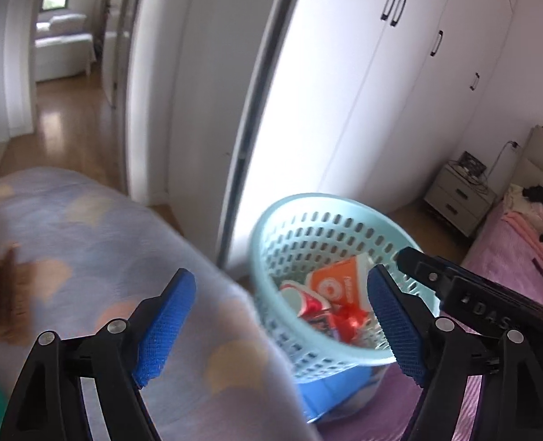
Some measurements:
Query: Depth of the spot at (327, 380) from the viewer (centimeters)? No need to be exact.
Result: 42 centimeters
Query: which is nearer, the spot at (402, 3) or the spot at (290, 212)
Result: The spot at (290, 212)
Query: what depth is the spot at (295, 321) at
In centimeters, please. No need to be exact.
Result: 23 centimeters
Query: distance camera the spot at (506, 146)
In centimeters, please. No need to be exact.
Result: 139 centimeters
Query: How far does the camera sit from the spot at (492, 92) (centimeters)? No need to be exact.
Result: 136 centimeters
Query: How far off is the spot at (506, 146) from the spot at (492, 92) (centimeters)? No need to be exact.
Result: 43 centimeters
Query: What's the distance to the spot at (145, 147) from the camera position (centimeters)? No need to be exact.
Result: 104 centimeters
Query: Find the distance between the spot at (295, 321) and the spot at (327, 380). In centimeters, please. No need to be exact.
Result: 29 centimeters
